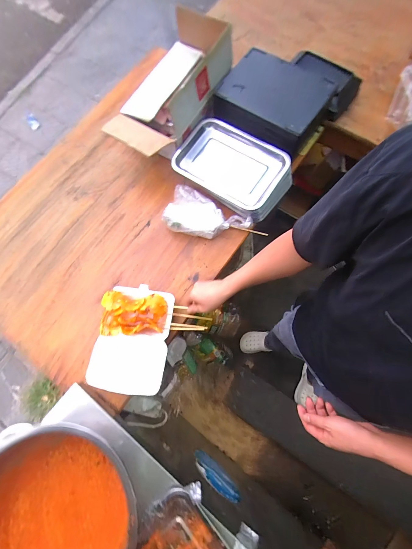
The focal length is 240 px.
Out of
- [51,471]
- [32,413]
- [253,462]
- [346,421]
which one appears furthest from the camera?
[32,413]

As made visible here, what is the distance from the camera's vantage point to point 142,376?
0.597 metres

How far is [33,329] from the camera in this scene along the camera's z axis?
70.0 cm

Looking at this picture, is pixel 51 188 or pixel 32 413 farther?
pixel 32 413

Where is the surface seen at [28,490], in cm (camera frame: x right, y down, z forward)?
(-39.0, 47.4, 52.1)

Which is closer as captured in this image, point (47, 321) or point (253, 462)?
point (47, 321)

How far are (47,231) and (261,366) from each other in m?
1.148

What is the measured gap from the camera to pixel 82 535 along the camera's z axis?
49.4 cm

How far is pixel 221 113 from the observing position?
0.719 meters

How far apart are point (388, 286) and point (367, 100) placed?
85.4cm

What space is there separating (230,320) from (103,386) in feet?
1.947

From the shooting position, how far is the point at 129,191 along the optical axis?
78.4 centimetres

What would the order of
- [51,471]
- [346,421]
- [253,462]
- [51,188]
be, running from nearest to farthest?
[346,421] → [51,471] → [51,188] → [253,462]

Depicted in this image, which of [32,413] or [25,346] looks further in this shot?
[32,413]

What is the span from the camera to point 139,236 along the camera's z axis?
74.6 centimetres

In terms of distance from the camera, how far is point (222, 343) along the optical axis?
4.191ft

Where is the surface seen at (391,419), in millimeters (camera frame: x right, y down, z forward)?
(428, 335, 548)

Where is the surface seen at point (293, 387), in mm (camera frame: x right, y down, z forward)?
(453, 586, 1236)

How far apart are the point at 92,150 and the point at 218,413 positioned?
1311mm

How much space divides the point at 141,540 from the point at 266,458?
0.863 m

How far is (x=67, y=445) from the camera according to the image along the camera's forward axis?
0.553 metres

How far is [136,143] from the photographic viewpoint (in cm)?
67.2

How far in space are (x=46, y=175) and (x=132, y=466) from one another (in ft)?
3.015
